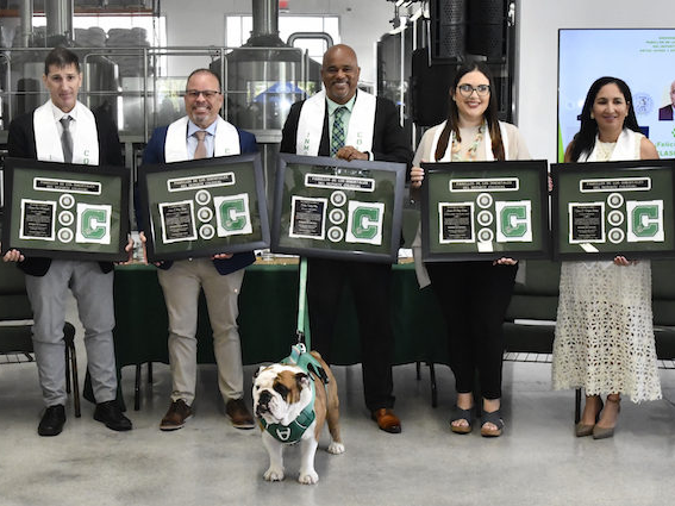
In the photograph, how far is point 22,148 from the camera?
3.56m

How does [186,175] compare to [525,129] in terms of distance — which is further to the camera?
[525,129]

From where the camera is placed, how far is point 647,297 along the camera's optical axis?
3499mm

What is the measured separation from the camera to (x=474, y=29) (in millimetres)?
5919

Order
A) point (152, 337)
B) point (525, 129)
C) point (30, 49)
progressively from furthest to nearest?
point (30, 49)
point (525, 129)
point (152, 337)

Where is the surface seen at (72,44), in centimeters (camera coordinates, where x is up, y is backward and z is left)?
(299, -1184, 381)

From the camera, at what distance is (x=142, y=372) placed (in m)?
4.93

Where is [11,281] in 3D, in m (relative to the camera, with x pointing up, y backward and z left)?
(-0.15, -4.26, 1.69)

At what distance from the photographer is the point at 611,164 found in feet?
11.2

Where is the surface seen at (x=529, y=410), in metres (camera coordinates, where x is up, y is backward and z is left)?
(-0.79, -4.12, -0.96)

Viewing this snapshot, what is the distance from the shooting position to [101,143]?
143 inches

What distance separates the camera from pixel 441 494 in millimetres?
2980

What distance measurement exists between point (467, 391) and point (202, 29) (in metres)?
12.8

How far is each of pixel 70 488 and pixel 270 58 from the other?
8.53 m

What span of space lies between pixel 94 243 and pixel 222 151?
683 mm

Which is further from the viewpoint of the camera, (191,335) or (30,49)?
(30,49)

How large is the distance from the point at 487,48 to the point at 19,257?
3.75 meters

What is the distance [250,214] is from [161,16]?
1256cm

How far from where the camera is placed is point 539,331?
4079mm

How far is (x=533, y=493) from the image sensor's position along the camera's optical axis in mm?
2993

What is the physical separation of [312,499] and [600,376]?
55.2 inches

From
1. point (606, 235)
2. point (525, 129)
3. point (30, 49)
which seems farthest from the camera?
point (30, 49)
